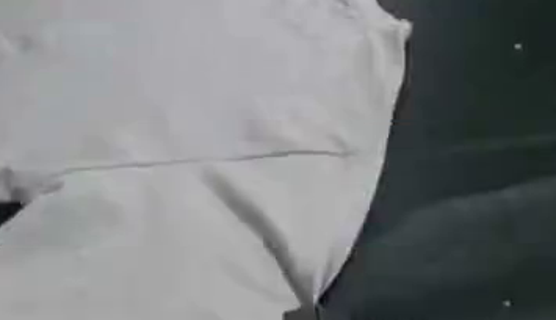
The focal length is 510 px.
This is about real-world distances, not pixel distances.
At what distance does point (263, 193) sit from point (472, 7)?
26.0 cm

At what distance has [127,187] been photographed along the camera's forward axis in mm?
282

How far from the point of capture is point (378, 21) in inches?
15.97

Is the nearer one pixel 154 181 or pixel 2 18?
pixel 154 181

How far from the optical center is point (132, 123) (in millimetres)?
339

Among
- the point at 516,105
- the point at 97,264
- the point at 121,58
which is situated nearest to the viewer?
the point at 97,264

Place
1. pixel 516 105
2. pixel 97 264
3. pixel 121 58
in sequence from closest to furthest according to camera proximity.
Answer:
pixel 97 264 < pixel 516 105 < pixel 121 58

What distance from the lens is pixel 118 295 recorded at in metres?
0.234

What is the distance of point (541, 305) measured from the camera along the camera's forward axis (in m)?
0.217

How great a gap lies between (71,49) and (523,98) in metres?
0.344

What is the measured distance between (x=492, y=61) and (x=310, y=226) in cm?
19.6

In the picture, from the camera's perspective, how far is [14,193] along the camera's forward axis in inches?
12.03

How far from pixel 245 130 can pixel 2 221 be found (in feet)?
0.491

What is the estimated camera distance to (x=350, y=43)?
386 mm

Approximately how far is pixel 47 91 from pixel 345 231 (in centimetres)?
25.4

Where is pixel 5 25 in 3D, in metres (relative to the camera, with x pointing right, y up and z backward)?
(-0.245, 0.120, -0.470)

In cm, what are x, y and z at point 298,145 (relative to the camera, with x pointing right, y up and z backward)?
(1.2, 0.8, -30.6)

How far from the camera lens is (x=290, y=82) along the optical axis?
1.173ft

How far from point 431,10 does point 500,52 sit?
8.0 centimetres

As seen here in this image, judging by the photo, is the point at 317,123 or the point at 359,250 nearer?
the point at 359,250

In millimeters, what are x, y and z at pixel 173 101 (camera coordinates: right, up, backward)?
(-72, 40, -355)

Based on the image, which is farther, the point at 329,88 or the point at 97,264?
the point at 329,88

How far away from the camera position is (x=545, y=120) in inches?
12.03
